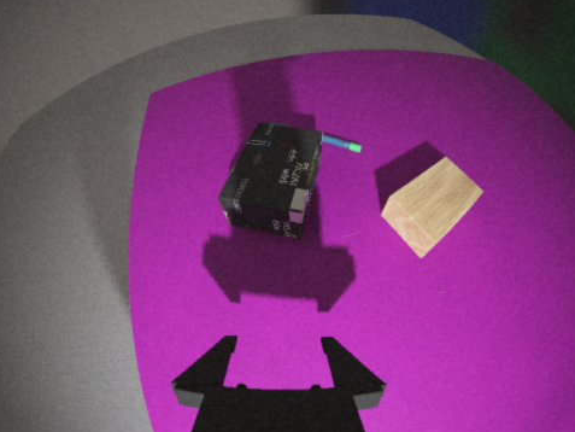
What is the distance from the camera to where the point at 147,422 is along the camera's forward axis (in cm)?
62.5

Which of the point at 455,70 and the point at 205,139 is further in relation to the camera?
the point at 455,70

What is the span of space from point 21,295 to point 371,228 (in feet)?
6.743

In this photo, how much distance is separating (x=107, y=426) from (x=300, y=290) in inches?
48.49

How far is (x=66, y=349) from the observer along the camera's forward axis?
2.479ft

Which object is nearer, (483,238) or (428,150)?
(483,238)

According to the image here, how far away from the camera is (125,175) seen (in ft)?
4.473

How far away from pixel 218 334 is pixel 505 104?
714 mm

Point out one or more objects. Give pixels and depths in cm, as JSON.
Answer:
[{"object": "pen", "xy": [332, 140], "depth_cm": 28.4}, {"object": "block", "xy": [430, 205], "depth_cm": 19.8}, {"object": "box", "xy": [274, 180], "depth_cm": 20.4}]

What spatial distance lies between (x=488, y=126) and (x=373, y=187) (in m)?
0.316

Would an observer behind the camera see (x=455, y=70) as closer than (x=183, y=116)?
No

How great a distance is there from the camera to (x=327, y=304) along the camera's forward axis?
0.189 m

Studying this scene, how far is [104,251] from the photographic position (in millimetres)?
1063

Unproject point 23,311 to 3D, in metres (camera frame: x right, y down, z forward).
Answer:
(-1.694, 0.616, 0.826)

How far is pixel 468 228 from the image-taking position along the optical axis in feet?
0.715

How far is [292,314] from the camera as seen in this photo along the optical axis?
18.6cm

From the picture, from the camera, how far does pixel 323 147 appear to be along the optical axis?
288 mm

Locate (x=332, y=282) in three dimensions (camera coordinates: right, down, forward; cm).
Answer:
(3.7, 5.6, 19.9)
